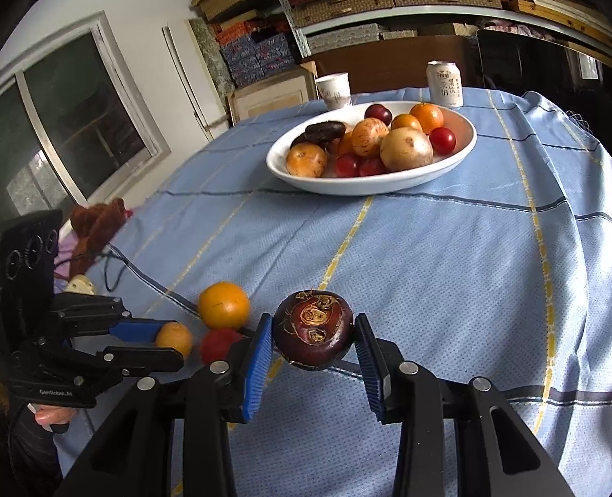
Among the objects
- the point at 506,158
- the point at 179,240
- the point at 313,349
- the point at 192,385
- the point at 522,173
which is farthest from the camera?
the point at 179,240

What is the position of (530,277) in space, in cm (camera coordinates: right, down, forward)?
(15.0, 1.8, 11.7)

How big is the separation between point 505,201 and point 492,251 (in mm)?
69

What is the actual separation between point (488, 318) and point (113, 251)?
54.6 centimetres

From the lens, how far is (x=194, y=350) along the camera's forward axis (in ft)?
0.558

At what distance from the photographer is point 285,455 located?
0.328 feet

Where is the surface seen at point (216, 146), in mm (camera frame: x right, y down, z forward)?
(-234, -267, 590)

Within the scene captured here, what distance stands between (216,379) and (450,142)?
0.282m

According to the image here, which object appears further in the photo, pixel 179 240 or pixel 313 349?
pixel 179 240

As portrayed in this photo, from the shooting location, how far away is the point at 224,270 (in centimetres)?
22.5

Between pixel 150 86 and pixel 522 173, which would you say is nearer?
pixel 522 173

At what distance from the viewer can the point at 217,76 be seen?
1360 mm

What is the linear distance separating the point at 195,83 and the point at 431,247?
5.660 feet

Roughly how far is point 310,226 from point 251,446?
181mm

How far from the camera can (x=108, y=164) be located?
1.070 m

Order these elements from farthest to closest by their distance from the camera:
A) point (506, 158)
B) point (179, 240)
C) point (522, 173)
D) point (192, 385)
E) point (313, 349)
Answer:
point (179, 240)
point (506, 158)
point (522, 173)
point (313, 349)
point (192, 385)

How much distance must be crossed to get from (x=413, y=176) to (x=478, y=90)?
44.5 cm

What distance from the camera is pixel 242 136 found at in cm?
58.0

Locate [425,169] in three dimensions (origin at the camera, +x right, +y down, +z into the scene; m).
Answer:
(0.095, -0.064, 0.178)

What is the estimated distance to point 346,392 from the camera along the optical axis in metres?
0.120

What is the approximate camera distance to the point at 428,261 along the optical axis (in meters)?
0.162

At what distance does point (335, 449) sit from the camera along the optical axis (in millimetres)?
97

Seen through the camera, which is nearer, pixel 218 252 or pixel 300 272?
pixel 300 272
